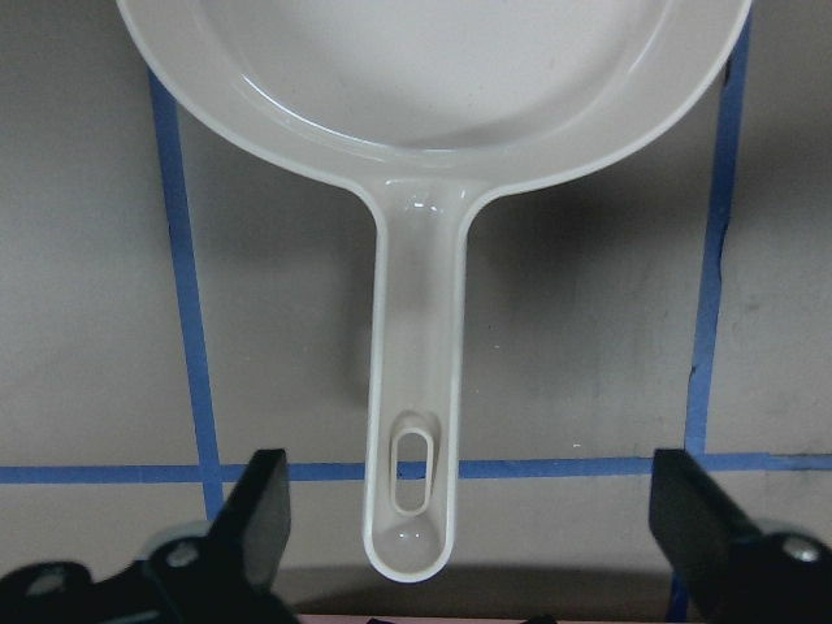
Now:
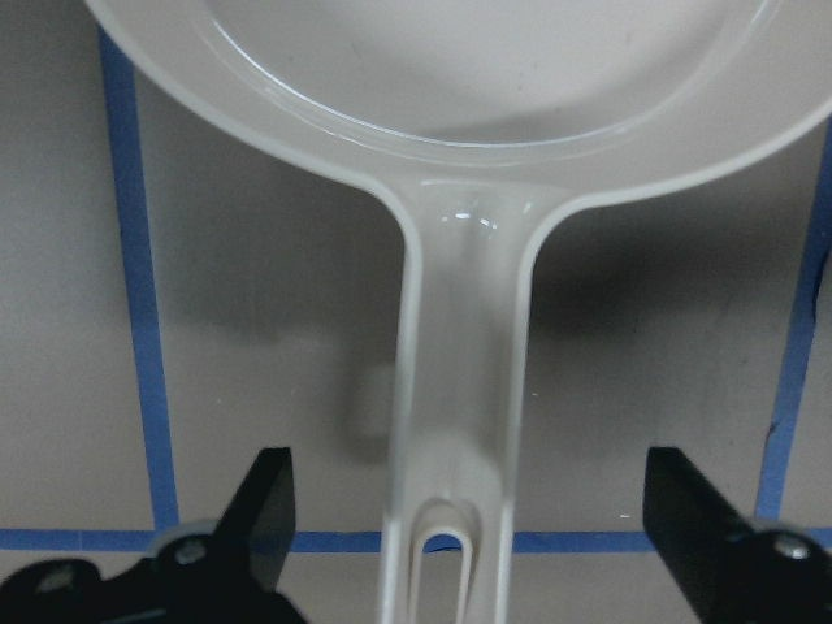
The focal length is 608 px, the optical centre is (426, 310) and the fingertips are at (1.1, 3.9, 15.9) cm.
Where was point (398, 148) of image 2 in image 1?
[374, 155]
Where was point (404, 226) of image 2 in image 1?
[375, 215]
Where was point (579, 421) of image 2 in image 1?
[533, 368]
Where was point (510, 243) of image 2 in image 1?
[450, 225]
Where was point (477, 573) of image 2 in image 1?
[438, 466]
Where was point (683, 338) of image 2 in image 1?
[614, 298]
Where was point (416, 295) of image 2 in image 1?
[384, 270]
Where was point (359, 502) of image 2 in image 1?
[356, 438]
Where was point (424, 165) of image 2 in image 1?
[390, 168]
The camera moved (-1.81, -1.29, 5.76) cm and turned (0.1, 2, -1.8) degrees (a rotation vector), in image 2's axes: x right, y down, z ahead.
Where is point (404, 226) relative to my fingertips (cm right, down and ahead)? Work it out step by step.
Same point in image 1: (375, 215)
Lens distortion: small
Without the rotation = (375, 215) rotated by (-0.1, -2, 1.8) degrees = (357, 214)
Shift in x = 357 - 404 = -47 px
Pixels from centre = 357 - 426 = -69 px
Depth = (focal length × move right - pixels from centre × move ahead) / shift = (608 × (-1.81) - (-69) × 5.76) / (-47) = (-1100.48 - (-397.44)) / (-47) = -703.04 / (-47) = 15.0 cm
Right of the camera = (x - centre x) × depth / focal length = (404 - 426) × 15.0 / 608 = -0.5 cm
Down from the camera = (y - centre y) × depth / focal length = (226 - 310) × 15.0 / 608 = -2.1 cm
From the fingertips = (right, down, depth) - fingertips = (-0.5, -2.1, 15.0) - (1.1, 3.9, 15.9) = (-1.6, -6.0, -0.9) cm
Between the fingers? no
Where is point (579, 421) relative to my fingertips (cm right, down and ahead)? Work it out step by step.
Same point in image 1: (533, 368)
Lens distortion: small
Without the rotation = (533, 368) rotated by (-0.1, -2, 1.8) degrees = (509, 372)
Shift in x = 509 - 579 = -70 px
Pixels from centre = 509 - 426 = 83 px
Depth = (focal length × move right - pixels from centre × move ahead) / shift = (608 × (-1.81) - 83 × 5.76) / (-70) = (-1100.48 - 478.08) / (-70) = -1578.56 / (-70) = 22.6 cm
Right of the camera = (x - centre x) × depth / focal length = (579 - 426) × 22.6 / 608 = 5.7 cm
Down from the camera = (y - centre y) × depth / focal length = (421 - 310) × 22.6 / 608 = 4.1 cm
From the fingertips = (right, down, depth) - fingertips = (5.7, 4.1, 22.6) - (1.1, 3.9, 15.9) = (4.6, 0.2, 6.7) cm
Between the fingers? no
